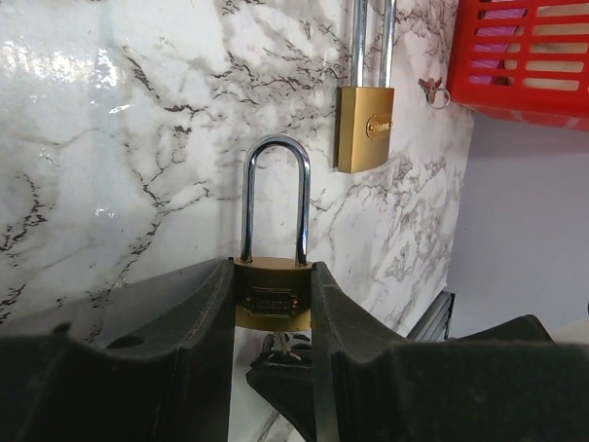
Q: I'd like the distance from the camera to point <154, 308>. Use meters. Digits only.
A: 0.125
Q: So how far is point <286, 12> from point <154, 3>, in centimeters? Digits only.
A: 6.6
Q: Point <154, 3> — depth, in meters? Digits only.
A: 0.105
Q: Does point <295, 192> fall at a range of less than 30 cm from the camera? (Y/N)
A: Y.
